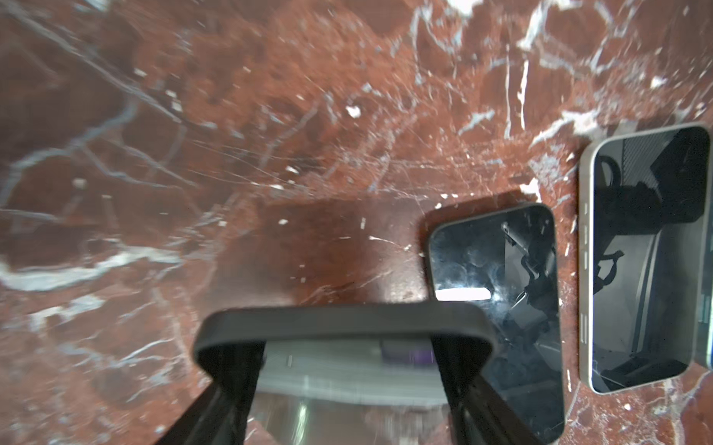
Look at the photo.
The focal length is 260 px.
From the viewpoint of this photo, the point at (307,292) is 143 millimetres away.
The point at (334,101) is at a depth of 131 millimetres.
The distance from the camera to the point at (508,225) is 140 millimetres.
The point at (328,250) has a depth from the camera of 141 millimetres.
